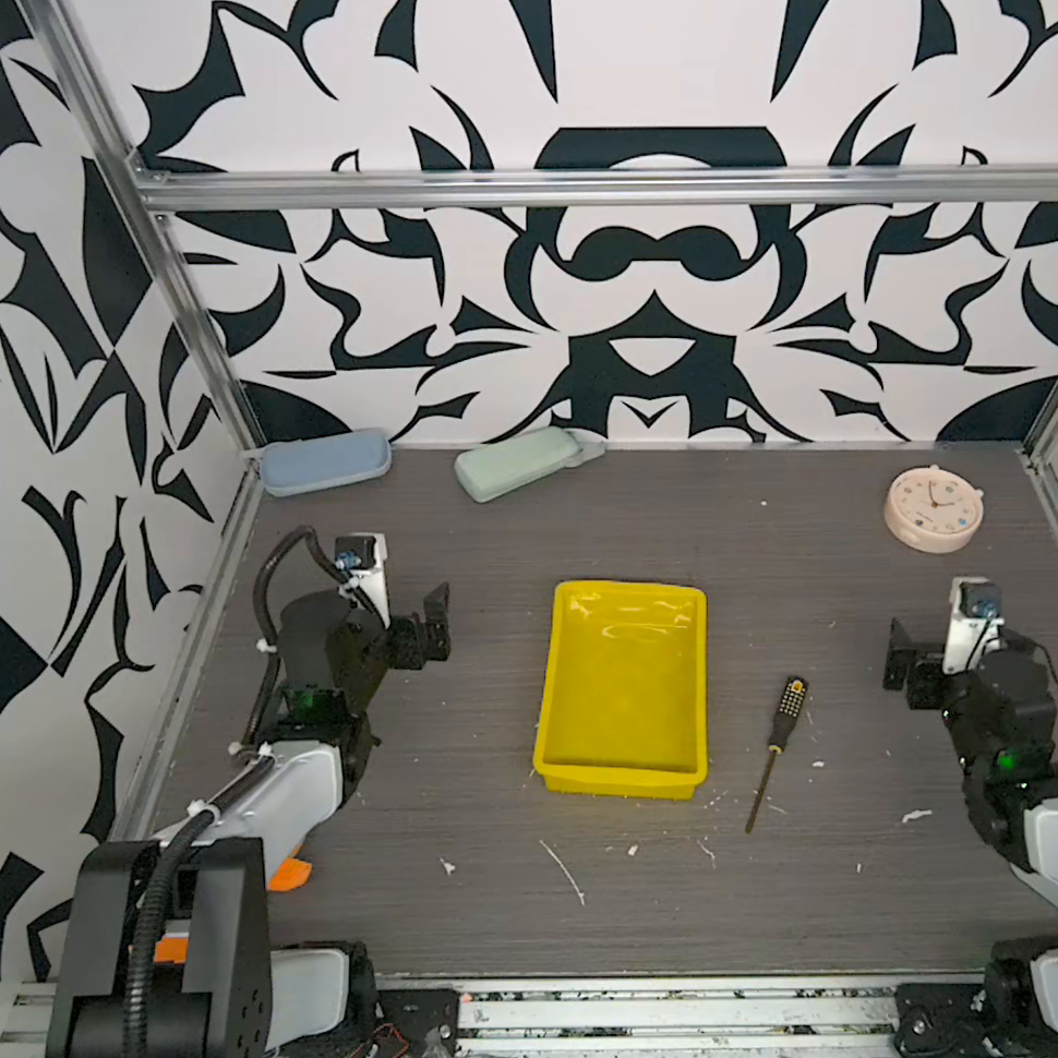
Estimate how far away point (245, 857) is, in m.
0.46
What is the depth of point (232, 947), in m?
0.44
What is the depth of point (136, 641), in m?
0.96
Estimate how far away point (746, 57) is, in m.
0.86
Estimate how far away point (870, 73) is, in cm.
87.6
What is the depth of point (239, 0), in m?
0.82
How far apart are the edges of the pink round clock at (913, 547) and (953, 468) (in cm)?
14.1
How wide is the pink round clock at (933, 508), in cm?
12.9
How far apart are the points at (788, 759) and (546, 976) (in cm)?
34.1
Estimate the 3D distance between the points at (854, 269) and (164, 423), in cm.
90.4
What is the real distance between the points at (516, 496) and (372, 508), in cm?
20.7
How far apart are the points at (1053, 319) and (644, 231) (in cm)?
57.2
